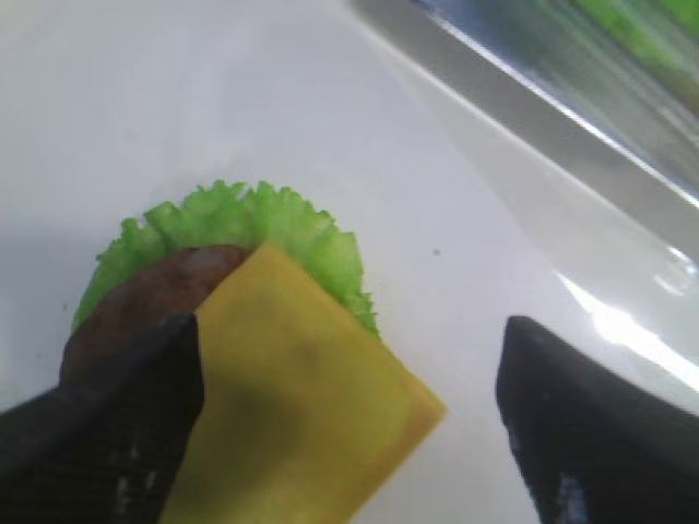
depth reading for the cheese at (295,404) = 16.7 cm.
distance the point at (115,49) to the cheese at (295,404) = 16.7 cm.
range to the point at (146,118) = 22.4 cm.
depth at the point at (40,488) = 6.2 cm.
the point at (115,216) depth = 22.2 cm.
